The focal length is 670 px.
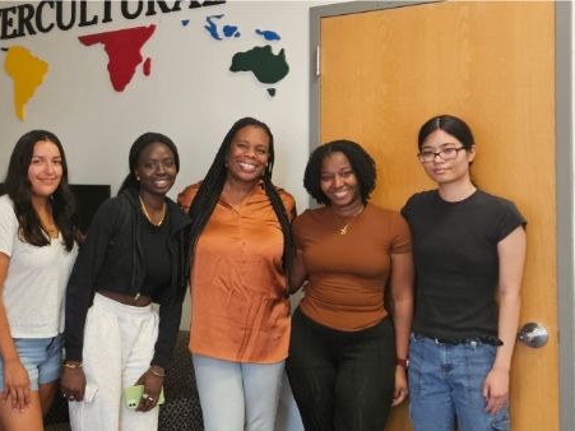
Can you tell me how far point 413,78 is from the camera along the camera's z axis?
92.2 inches

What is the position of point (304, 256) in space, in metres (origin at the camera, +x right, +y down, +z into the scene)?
(0.05, 0.14, 2.21)

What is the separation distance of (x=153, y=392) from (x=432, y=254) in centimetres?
93

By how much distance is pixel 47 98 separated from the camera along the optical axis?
128 inches

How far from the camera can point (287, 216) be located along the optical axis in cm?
227

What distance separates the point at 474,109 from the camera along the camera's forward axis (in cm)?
225

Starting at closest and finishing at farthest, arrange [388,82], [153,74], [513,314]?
[513,314] → [388,82] → [153,74]

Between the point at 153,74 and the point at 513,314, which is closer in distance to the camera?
the point at 513,314

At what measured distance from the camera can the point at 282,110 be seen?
2.61 meters

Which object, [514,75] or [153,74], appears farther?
[153,74]

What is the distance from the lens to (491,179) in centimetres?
222

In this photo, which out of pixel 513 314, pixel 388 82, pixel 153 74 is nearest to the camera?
pixel 513 314

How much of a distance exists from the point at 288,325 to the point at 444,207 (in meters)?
0.62

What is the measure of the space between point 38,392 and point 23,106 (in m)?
1.81

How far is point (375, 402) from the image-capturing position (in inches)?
80.9

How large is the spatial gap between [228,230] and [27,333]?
0.69 meters

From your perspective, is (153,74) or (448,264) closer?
(448,264)

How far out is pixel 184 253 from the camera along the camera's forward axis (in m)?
2.12

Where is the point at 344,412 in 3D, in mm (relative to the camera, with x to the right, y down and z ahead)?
(174, 599, 2046)

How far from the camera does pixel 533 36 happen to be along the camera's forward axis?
7.09 feet

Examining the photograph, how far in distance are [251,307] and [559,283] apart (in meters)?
0.97

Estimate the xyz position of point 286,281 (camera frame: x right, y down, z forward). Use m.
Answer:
(0.00, 0.22, 2.21)

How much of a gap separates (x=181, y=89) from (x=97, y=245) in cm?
113
